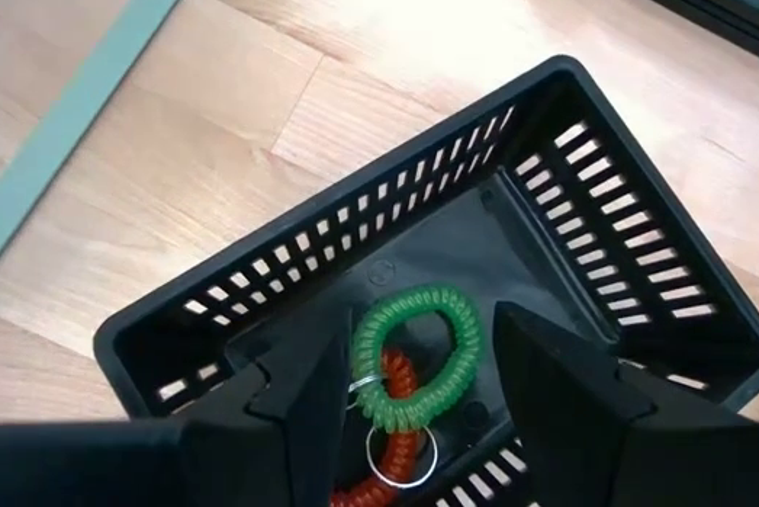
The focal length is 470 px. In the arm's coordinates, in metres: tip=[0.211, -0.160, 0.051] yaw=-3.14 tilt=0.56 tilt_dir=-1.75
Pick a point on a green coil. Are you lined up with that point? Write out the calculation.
Green coil: pixel (415, 353)
Going straight down, the gripper lands at: (396, 327)
Offset right in the image ≈ 0.008 m
Offset up in the image ≈ -0.009 m
Image right, in the arm's axes = (cos(yaw), sin(yaw)) = (cos(-3.14), sin(-3.14)) = (-1.000, -0.002)
Image up, in the arm's axes = (-sin(yaw), cos(yaw)) = (0.002, -1.000)
Move = offset right * image right + offset up * image up = 0.008 * (-1.000, -0.002) + (-0.009) * (0.002, -1.000) = (-0.008, 0.009) m
Goal = tip + move = (0.211, -0.160) + (-0.008, 0.009) = (0.203, -0.151) m
Length of the move = sqrt((-0.008)^2 + 0.009^2) = 0.012 m
Lined up (within 0.02 m)? 0.012 < 0.02, so yes
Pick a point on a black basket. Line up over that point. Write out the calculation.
Black basket: pixel (604, 215)
Going straight down, the gripper lands at: (396, 327)
Offset right in the image ≈ 0.068 m
Offset up in the image ≈ 0.038 m
Image right, in the arm's axes = (cos(yaw), sin(yaw)) = (cos(-3.14), sin(-3.14)) = (-1.000, -0.002)
Image up, in the arm's axes = (-sin(yaw), cos(yaw)) = (0.002, -1.000)
Move = offset right * image right + offset up * image up = 0.068 * (-1.000, -0.002) + 0.038 * (0.002, -1.000) = (-0.068, -0.038) m
Goal = tip + move = (0.211, -0.160) + (-0.068, -0.038) = (0.143, -0.198) m
Length of the move = sqrt((-0.068)^2 + (-0.038)^2) = 0.078 m
Lined up before the move (within 0.02 m)? 0.078 >= 0.02, so no
